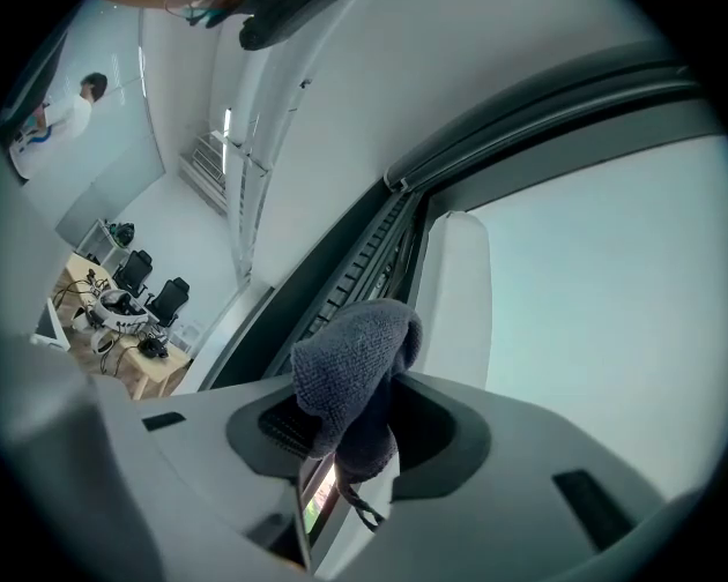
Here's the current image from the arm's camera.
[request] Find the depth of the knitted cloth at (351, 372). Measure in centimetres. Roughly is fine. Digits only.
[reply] 7
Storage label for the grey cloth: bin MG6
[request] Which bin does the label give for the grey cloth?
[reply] The label says the grey cloth goes in bin MG6.
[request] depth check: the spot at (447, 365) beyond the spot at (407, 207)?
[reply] no
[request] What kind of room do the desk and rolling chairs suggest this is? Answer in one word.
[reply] Office
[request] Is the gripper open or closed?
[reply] Closed on grey fabric
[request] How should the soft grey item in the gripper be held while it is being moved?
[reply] Keep a steady grip on the fabric so that it doesn't slip out.
